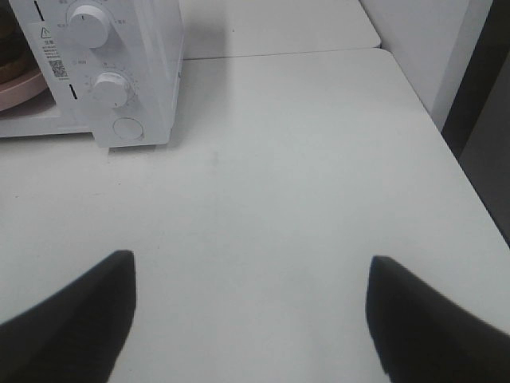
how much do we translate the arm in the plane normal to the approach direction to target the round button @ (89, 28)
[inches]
6.0 inches to the left / 2.7 inches up
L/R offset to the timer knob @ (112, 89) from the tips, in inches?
5.8 inches to the left
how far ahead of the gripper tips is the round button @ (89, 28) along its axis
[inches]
12.3 inches
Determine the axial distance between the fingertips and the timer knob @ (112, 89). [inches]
13.5 inches
